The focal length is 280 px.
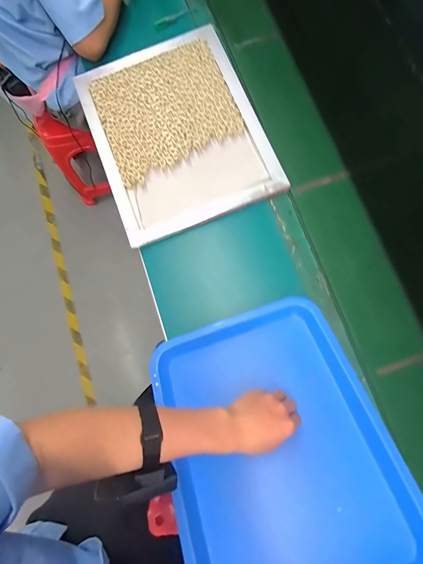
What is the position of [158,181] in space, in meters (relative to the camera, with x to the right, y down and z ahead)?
(-0.121, -0.230, 0.645)

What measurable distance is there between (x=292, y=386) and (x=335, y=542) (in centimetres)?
22.0

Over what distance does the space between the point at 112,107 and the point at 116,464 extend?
28.73 inches

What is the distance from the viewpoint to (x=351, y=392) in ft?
1.608

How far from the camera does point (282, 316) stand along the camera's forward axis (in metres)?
0.558

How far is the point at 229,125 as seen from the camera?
644 mm

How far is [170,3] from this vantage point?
29.21 inches

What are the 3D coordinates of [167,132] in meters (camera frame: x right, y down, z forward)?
(-0.102, -0.345, 0.652)

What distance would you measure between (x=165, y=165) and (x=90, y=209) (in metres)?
1.327

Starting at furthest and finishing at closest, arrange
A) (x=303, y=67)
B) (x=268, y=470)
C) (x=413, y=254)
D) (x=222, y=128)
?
1. (x=303, y=67)
2. (x=413, y=254)
3. (x=222, y=128)
4. (x=268, y=470)

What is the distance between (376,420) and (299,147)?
59.4 cm

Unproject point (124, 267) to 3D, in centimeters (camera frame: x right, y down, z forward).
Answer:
(-61.5, -10.3, 200.2)

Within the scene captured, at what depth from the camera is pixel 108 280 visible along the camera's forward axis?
2001 millimetres

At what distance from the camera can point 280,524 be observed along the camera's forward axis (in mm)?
439

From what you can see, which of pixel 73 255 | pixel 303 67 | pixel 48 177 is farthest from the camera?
pixel 73 255

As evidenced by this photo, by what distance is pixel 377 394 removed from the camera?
0.640 meters

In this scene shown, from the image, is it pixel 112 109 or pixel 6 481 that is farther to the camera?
pixel 112 109

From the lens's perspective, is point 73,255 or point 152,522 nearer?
point 152,522

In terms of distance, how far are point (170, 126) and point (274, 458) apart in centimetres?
71.6

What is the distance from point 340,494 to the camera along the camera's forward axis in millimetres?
433

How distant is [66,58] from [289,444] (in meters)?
1.109

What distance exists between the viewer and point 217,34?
0.686 meters

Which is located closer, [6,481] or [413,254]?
[6,481]
